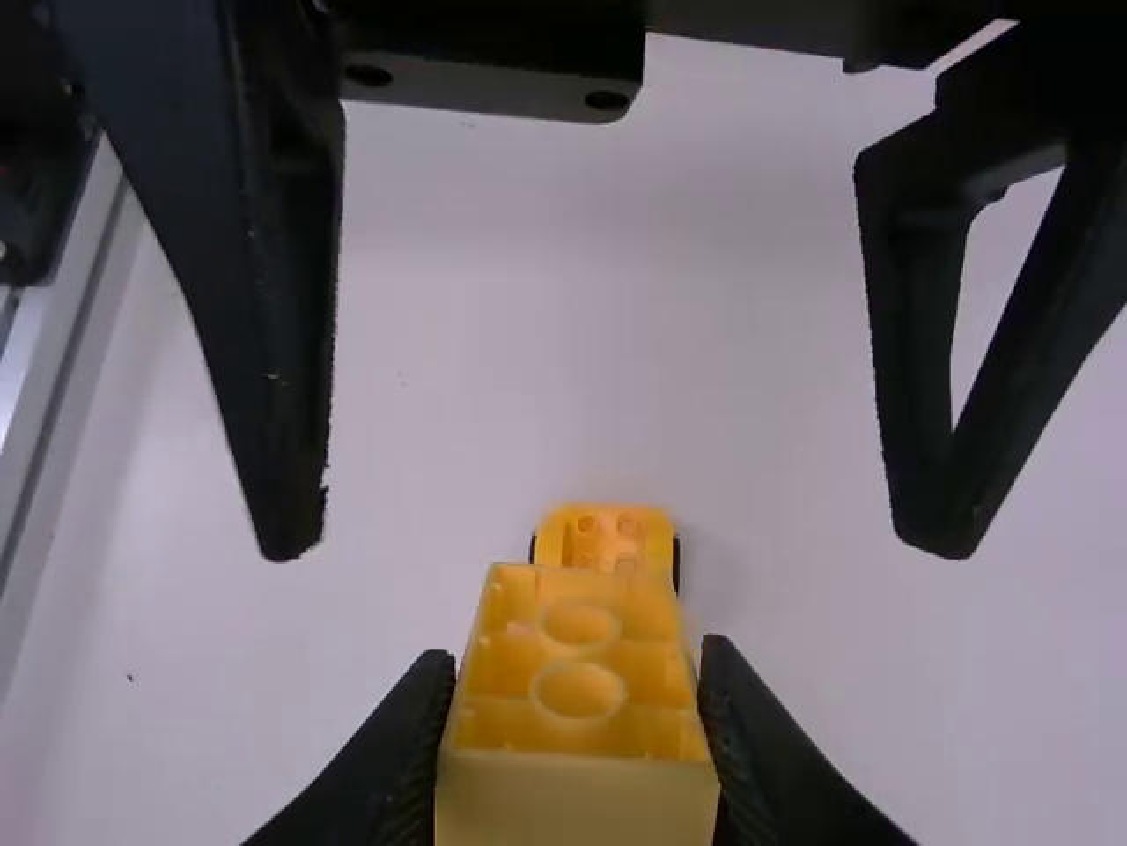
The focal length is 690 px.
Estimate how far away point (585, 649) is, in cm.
9.5
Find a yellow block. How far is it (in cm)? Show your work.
Position in the image: (580, 707)
Edges: (453, 705), (694, 705)
Apparent span = 694 - 453 = 241 px
Actual span ≈ 2.9 cm
Distance from the camera = focal length × actual span / apparent span = 690 × 2.9 / 241 = 8.3 cm
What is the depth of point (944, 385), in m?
0.11
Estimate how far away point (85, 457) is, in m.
0.35
